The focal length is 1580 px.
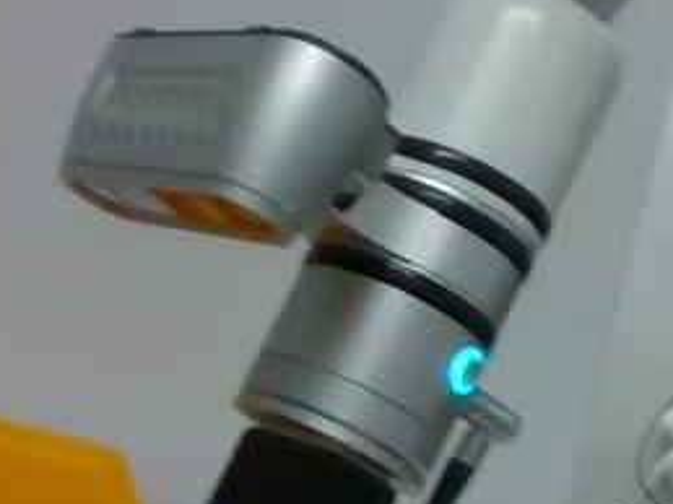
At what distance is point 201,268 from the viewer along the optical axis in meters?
0.90

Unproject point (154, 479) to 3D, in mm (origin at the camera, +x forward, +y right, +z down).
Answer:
(914, -106, 133)

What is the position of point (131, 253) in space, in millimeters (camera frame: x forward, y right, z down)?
(904, -118, 0)

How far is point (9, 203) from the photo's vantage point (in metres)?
0.91

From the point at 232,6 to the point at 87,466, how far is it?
377 millimetres

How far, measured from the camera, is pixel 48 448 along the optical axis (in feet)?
1.89

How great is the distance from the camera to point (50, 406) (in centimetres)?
92.0

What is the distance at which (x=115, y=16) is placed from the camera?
35.12 inches

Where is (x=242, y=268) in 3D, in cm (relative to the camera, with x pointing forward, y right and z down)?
(89.4, -5.3, 0.9)

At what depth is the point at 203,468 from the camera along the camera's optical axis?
90.8cm

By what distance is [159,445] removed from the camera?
912 mm

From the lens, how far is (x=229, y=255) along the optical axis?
0.89 metres

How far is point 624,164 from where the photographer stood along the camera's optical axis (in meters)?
0.87
